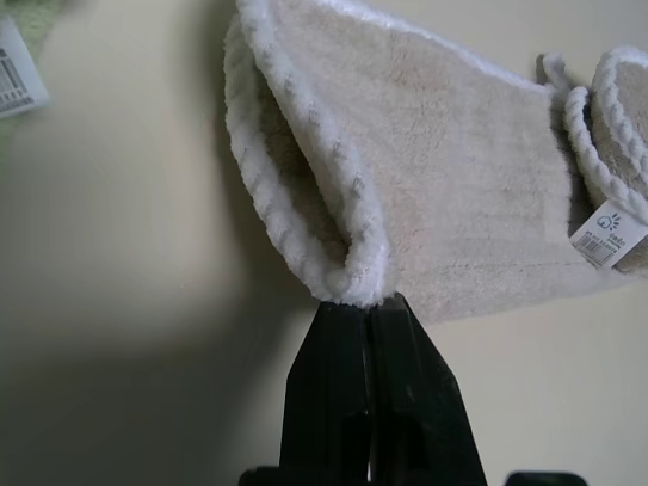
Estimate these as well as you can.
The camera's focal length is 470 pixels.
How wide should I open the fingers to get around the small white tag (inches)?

1.2 inches

